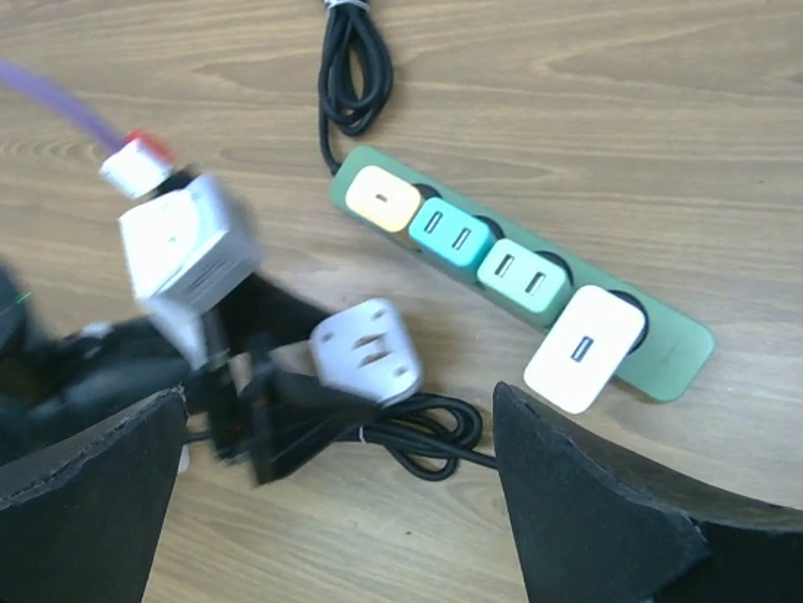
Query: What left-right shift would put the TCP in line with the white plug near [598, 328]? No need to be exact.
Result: Right 0.11 meters
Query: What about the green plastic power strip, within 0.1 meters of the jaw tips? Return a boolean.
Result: False
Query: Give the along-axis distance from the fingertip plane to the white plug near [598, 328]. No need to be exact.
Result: 0.08 meters
